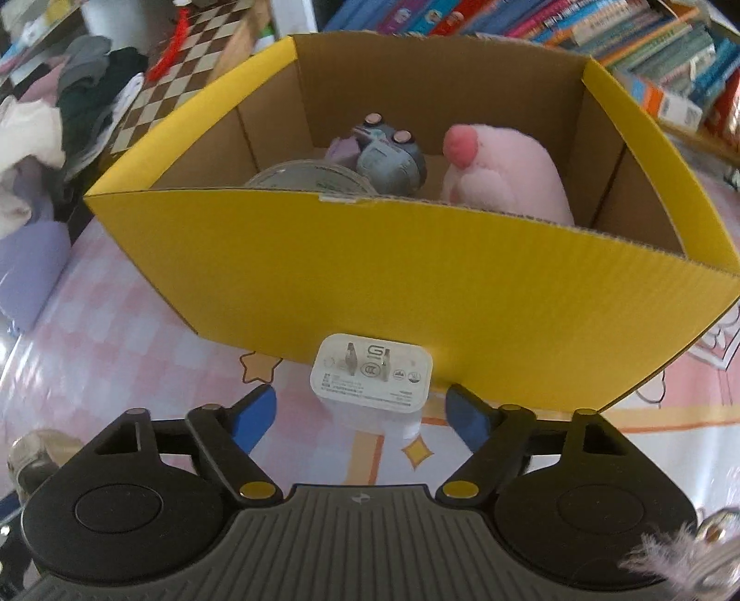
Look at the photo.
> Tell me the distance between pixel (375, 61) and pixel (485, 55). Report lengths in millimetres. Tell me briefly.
About 85 millimeters, straight-line.
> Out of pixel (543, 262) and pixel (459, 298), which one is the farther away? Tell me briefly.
That would be pixel (459, 298).
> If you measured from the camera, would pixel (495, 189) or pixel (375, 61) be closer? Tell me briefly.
Pixel (495, 189) sits closer.
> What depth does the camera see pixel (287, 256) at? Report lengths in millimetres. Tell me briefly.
Around 101 millimeters.
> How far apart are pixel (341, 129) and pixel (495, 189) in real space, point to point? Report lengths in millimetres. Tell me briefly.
approx 187 millimeters
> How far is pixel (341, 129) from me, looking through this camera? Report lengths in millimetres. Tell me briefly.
283 millimeters from the camera.
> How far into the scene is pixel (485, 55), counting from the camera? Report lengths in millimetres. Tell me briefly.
Roughly 189 millimeters.
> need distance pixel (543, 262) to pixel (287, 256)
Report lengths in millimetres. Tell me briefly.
About 71 millimeters, straight-line.
